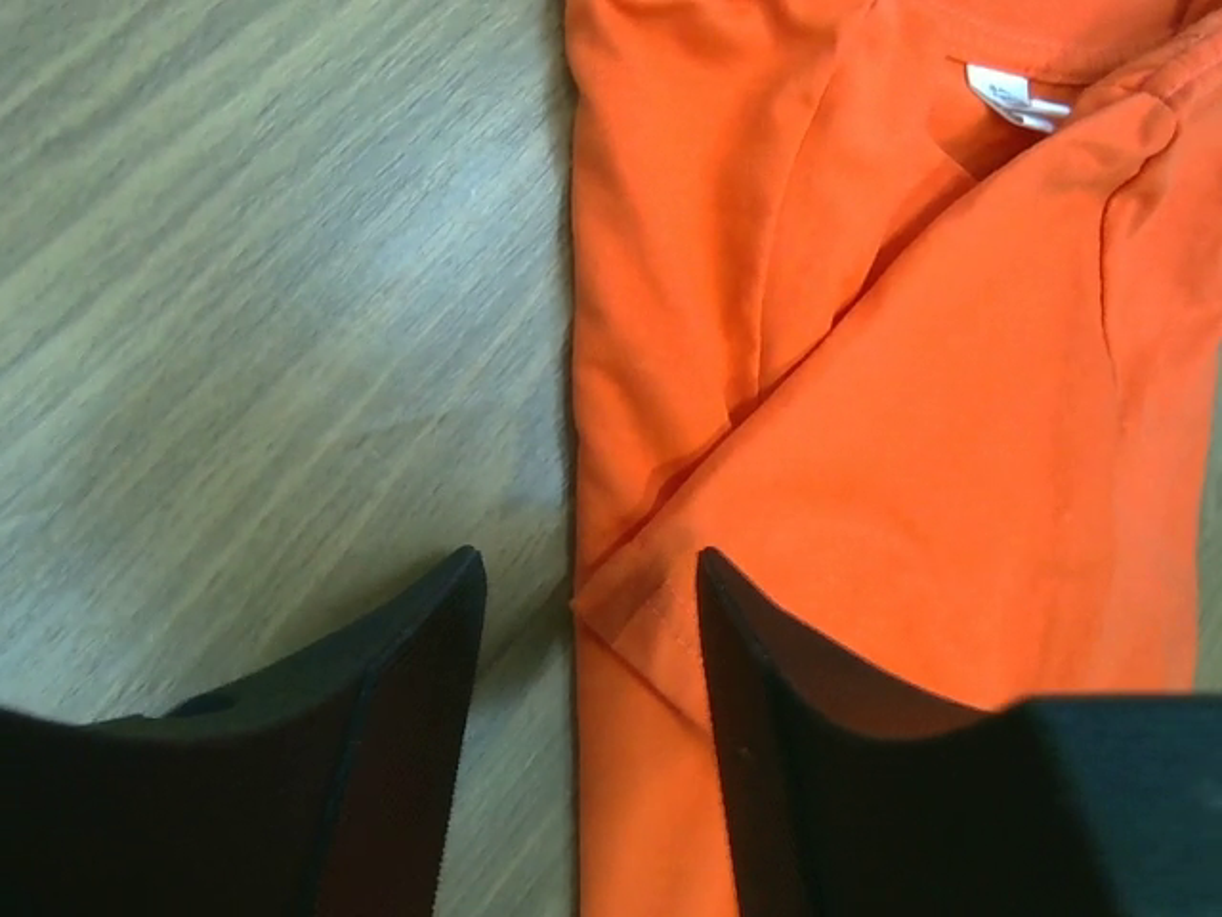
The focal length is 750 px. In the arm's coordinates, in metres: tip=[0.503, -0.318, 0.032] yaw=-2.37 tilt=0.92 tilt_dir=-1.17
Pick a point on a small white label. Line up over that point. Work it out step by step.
Small white label: at (1003, 90)
Spot straight below the gripper: (565, 542)
Error right in the image ≈ 0.127 m
Error up in the image ≈ 0.116 m
Image right, in the arm's axes = (cos(yaw), sin(yaw)) = (cos(-2.37), sin(-2.37)) = (-0.717, -0.697)
Image up, in the arm's axes = (-sin(yaw), cos(yaw)) = (0.697, -0.717)
Move = error right × image right + error up × image up = 0.127 × (-0.717, -0.697) + 0.116 × (0.697, -0.717) = (-0.010, -0.172) m
New position = tip + move = (0.503, -0.318) + (-0.010, -0.172) = (0.493, -0.490) m
Distance to move = √((-0.010)² + (-0.172)²) = 0.172 m
Lined up to begin with (within 0.02 m)? 0.172 ≥ 0.02, so no
